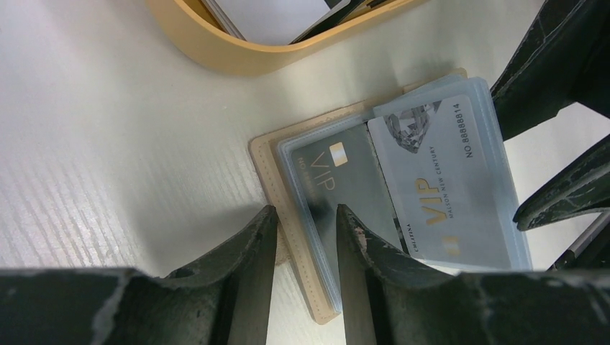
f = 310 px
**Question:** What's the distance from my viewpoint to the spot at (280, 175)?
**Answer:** 6.1 inches

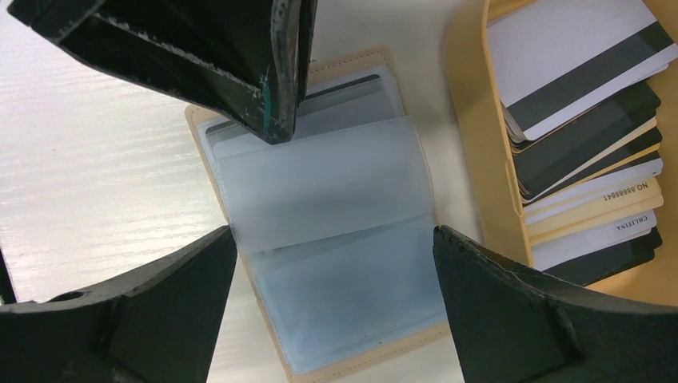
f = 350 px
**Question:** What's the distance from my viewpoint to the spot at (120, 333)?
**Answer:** 2.8 inches

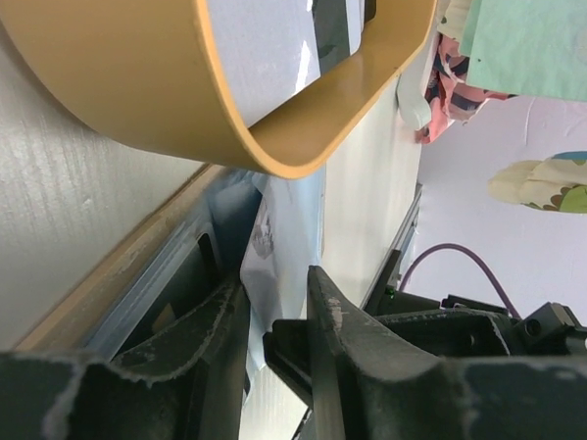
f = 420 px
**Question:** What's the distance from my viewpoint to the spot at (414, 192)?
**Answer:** 24.4 inches

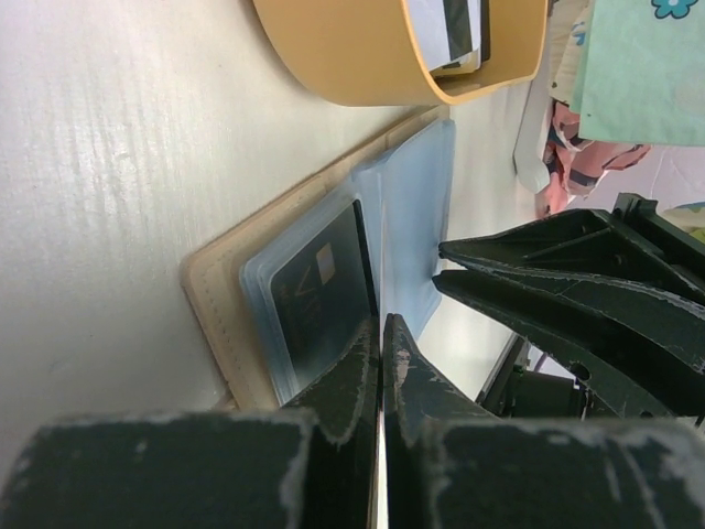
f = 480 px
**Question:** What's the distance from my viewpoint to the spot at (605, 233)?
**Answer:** 8.4 inches

